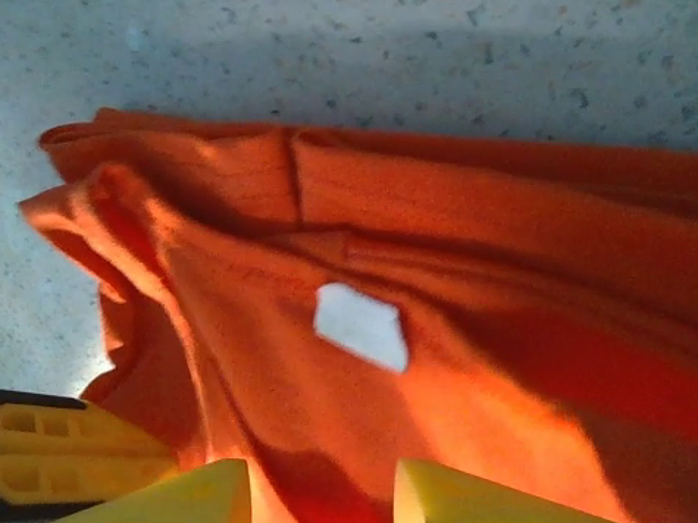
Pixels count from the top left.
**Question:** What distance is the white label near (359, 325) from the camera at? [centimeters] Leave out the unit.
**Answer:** 13.3

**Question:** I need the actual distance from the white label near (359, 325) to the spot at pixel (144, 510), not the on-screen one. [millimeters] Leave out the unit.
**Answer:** 71

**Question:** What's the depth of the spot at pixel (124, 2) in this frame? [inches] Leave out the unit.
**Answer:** 7.3

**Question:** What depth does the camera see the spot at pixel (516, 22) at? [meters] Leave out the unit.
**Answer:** 0.124

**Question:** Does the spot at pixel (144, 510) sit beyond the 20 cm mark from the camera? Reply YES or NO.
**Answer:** NO

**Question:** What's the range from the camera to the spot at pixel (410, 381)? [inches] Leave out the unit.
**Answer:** 5.1

